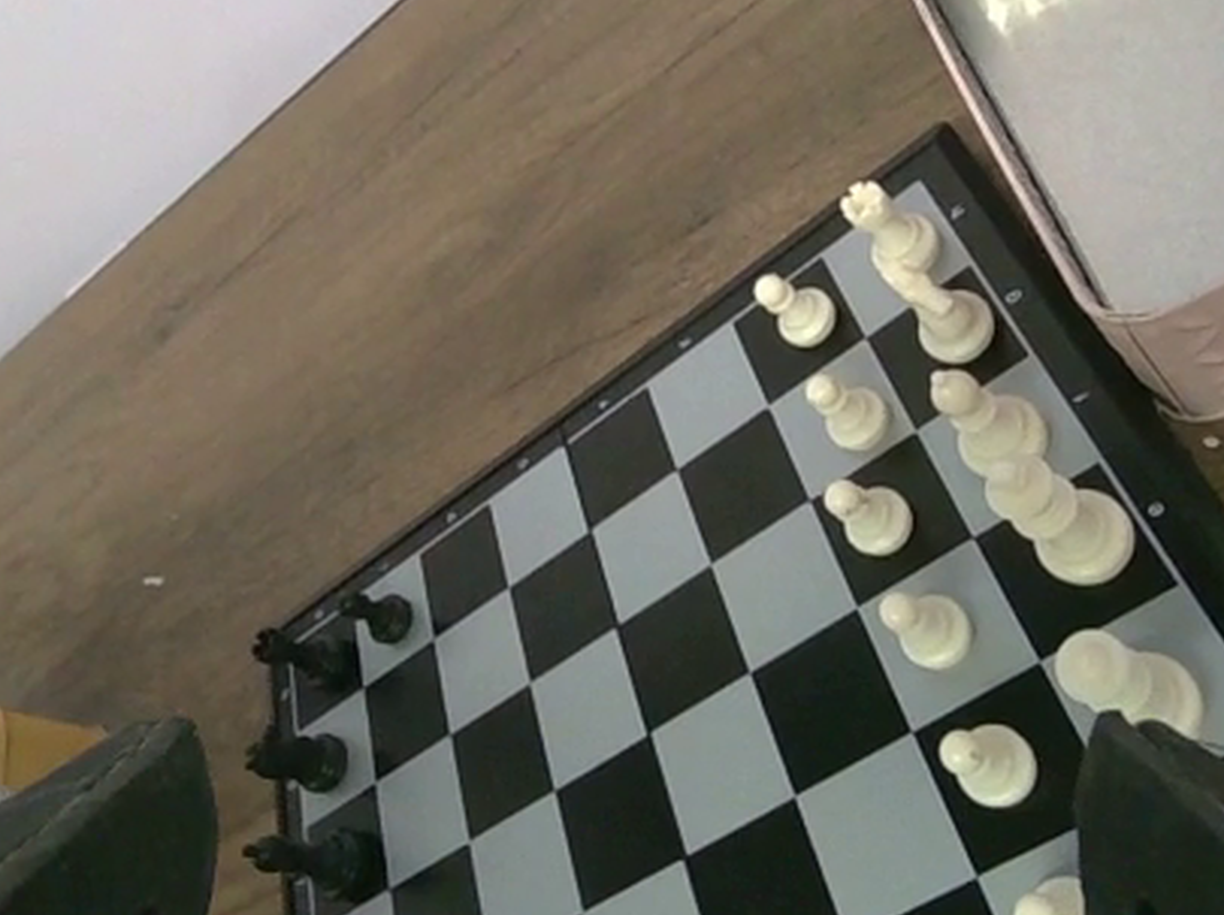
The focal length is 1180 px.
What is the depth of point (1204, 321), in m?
0.22
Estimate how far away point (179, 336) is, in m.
0.58
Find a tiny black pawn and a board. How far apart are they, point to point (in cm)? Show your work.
Tiny black pawn: pixel (343, 865), depth ≈ 33.2 cm
Board: pixel (693, 865), depth ≈ 27.3 cm
Gap across the image ≈ 9.9 cm
Depth gap = 33.2 − 27.3 = 5.9 cm
Straight-line distance = √(gap across the image² + depth gap²) = √(9.9² + 5.9²) = 11.5 cm
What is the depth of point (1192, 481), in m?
0.24
